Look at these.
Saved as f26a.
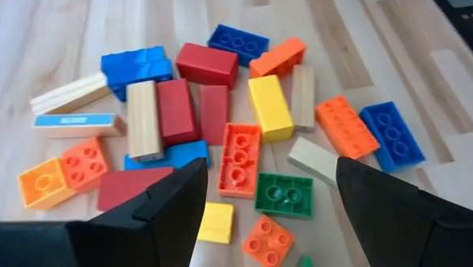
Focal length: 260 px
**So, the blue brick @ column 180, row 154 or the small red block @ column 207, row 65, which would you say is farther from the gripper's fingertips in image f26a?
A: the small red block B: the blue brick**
A

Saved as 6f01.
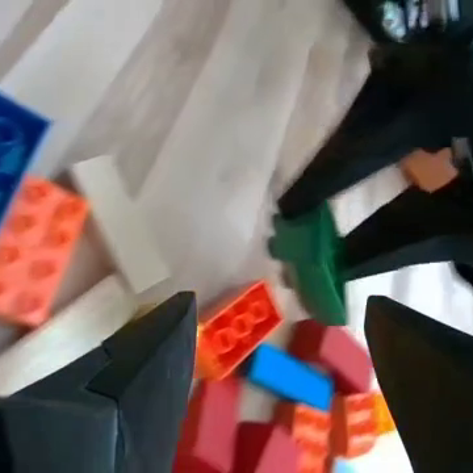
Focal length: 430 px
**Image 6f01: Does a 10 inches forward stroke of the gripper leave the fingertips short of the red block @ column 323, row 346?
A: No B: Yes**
A

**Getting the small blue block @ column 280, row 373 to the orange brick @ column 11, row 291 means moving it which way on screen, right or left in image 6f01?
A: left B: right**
A

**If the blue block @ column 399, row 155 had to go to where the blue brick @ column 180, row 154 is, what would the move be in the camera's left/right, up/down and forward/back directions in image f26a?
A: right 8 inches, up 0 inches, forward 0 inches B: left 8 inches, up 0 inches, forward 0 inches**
B

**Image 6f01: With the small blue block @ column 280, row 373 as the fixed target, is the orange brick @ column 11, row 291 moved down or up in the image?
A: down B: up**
A

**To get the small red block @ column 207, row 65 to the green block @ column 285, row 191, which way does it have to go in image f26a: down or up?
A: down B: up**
A

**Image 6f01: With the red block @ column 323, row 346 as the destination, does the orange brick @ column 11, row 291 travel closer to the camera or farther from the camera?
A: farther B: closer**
A

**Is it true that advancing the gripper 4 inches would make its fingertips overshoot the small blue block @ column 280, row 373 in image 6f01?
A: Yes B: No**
B

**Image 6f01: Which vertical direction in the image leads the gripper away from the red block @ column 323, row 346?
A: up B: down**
A

